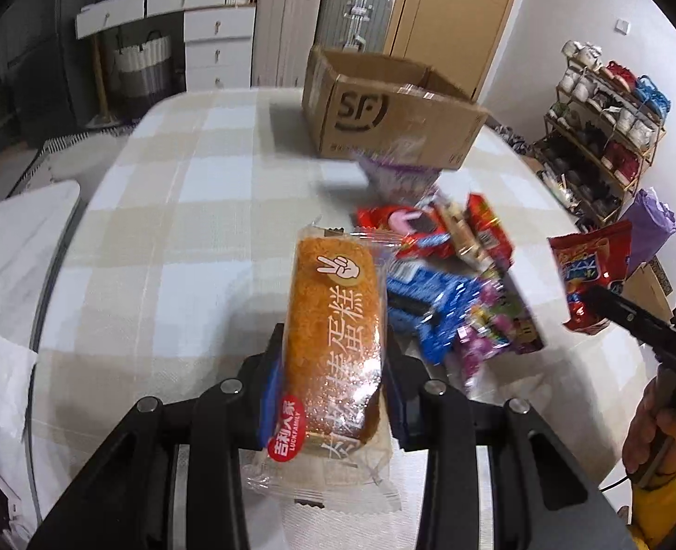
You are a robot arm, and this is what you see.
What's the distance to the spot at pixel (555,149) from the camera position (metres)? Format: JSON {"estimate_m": 1.544}
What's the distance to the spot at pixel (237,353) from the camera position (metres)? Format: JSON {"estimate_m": 0.190}
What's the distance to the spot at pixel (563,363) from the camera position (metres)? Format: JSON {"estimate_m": 0.230}
